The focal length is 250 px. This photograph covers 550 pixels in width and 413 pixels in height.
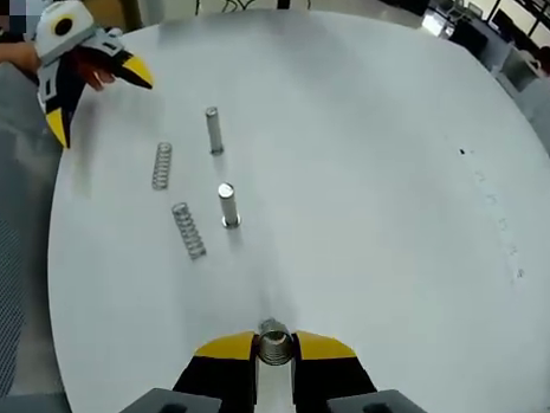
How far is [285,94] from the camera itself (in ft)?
1.039

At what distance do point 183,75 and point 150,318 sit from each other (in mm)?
329

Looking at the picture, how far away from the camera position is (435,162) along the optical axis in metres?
0.295

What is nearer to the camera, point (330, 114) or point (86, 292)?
point (86, 292)

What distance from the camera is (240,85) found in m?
0.318

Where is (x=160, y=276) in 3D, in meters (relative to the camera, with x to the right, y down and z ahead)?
(-0.101, 0.060, 0.199)

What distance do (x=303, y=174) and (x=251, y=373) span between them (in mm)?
212

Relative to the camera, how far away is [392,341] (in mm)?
190

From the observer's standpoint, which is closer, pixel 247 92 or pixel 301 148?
pixel 301 148

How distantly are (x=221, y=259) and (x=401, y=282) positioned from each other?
0.173 metres

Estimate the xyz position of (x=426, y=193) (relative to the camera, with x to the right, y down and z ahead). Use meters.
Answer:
(0.185, -0.019, 0.268)

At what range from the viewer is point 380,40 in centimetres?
46.0

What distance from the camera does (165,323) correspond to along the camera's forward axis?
181 millimetres

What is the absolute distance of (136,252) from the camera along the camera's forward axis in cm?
20.6

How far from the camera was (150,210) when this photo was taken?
22.6 cm

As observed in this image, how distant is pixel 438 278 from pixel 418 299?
0.038 metres

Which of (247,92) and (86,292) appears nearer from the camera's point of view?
(86,292)

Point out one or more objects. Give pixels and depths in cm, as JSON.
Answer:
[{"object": "spring", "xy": [275, 347], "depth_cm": 10.4}]
